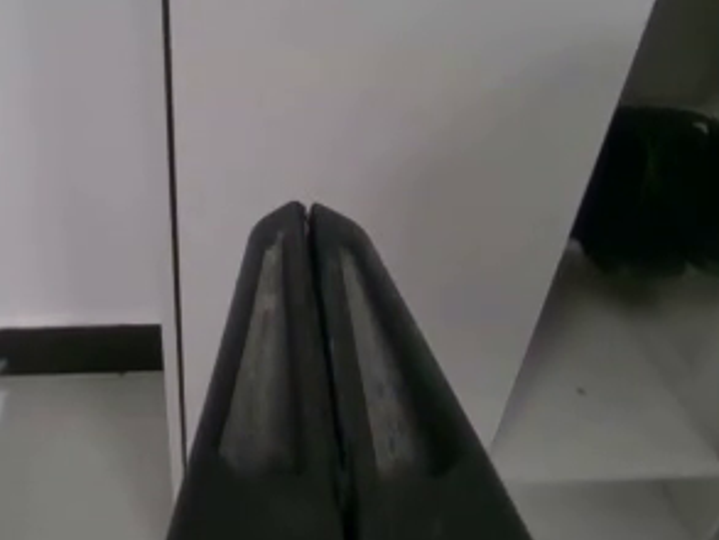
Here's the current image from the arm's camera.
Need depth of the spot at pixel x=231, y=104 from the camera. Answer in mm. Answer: 384 millimeters
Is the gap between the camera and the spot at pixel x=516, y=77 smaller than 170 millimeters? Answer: no
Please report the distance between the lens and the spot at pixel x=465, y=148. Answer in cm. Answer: 42.8 centimeters
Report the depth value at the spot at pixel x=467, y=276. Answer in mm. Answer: 486 millimeters
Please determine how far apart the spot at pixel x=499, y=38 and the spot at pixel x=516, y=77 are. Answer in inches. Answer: 1.0 inches
